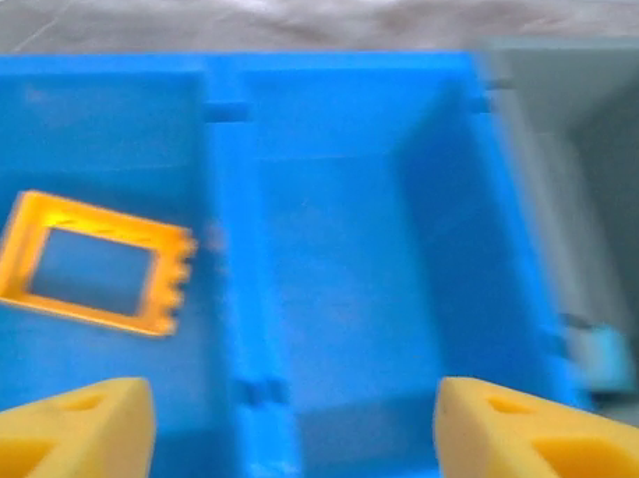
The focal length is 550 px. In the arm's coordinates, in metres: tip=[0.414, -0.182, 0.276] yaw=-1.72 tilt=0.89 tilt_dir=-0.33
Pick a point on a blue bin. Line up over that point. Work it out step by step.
Blue bin: pixel (367, 271)
Spot straight below the gripper: (203, 436)
Error right in the picture ≈ 0.106 m
Error up in the picture ≈ 0.107 m
Picture right, in the arm's axes = (cos(yaw), sin(yaw)) = (cos(-1.72), sin(-1.72)) = (-0.149, -0.989)
Picture up, in the arm's axes = (-sin(yaw), cos(yaw)) = (0.989, -0.149)
Move = error right × picture right + error up × picture up = 0.106 × (-0.149, -0.989) + 0.107 × (0.989, -0.149) = (0.090, -0.121) m
Target = tip + move = (0.414, -0.182) + (0.090, -0.121) = (0.504, -0.303) m
Distance to move = √(0.090² + (-0.121)²) = 0.151 m
Lined up before the move (within 0.02 m)? 0.151 ≥ 0.02, so no
